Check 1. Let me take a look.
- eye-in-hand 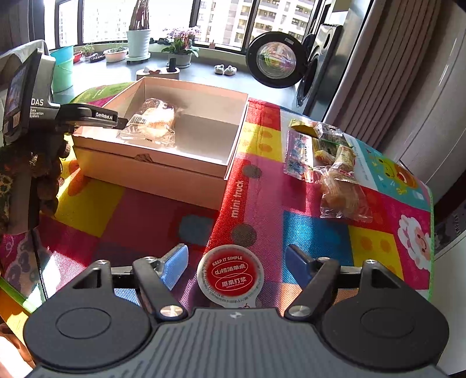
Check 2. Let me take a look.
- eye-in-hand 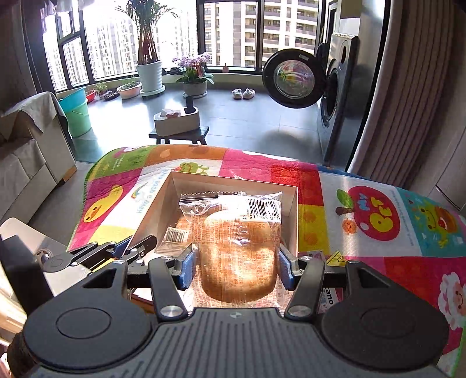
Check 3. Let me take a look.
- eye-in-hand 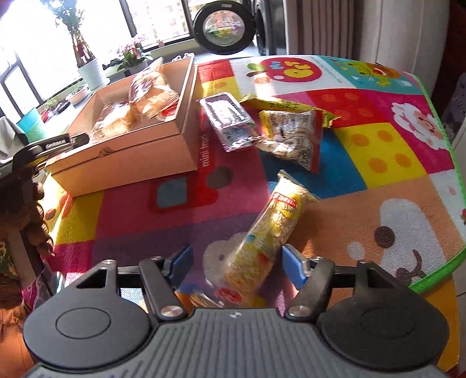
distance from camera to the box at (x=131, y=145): 20.0 centimetres
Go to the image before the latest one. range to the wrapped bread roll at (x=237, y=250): 13.0 centimetres
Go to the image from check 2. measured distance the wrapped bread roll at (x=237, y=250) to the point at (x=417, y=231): 40.9 centimetres
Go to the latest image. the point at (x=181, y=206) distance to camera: 21.1 centimetres
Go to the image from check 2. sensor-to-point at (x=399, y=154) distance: 67.8 centimetres
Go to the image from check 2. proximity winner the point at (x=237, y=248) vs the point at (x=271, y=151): the point at (x=237, y=248)
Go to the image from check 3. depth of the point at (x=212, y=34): 139.2 centimetres
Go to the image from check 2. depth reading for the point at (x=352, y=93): 88.7 centimetres
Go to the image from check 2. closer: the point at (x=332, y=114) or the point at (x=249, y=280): the point at (x=249, y=280)
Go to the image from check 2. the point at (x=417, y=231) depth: 31.6 centimetres
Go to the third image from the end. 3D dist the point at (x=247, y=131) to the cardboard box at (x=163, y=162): 21.0 centimetres
